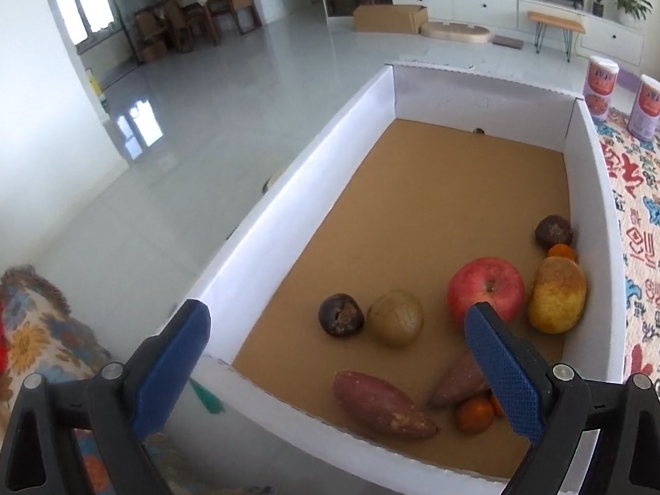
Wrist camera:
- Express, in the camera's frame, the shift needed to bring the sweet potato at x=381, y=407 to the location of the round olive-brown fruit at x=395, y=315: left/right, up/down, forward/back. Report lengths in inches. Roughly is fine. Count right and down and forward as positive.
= [+1, -2, +2]
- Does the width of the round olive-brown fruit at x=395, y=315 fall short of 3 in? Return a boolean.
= true
